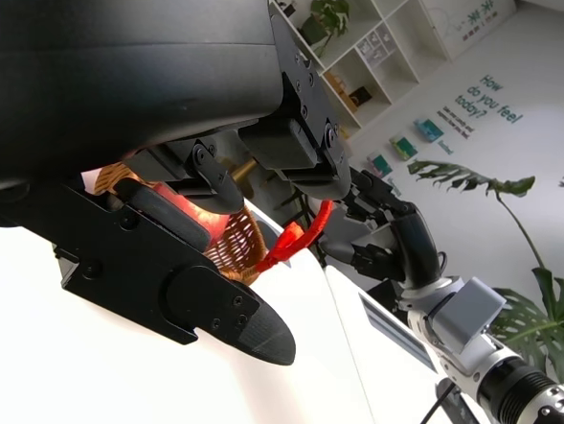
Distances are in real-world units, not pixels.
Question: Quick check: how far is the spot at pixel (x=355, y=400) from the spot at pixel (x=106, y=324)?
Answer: Close to 0.41 m.

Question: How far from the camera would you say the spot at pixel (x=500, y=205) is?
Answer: That's 2.66 m.

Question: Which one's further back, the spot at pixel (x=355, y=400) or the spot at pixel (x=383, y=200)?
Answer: It's the spot at pixel (x=355, y=400).

